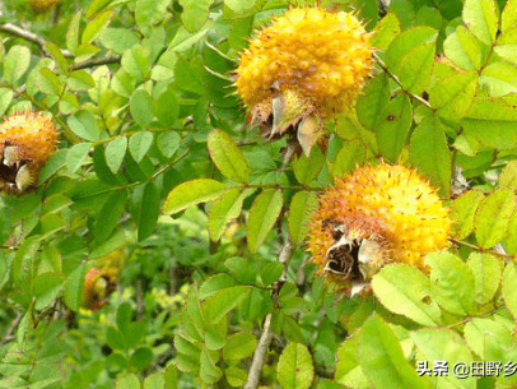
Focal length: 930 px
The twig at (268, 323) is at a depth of 27.7 cm.
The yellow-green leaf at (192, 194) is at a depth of 25.1 cm.
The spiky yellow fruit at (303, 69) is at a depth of 23.0 cm.
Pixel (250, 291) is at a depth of 27.4 cm.
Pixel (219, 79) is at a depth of 27.1 cm.
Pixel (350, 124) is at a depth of 25.8 cm.
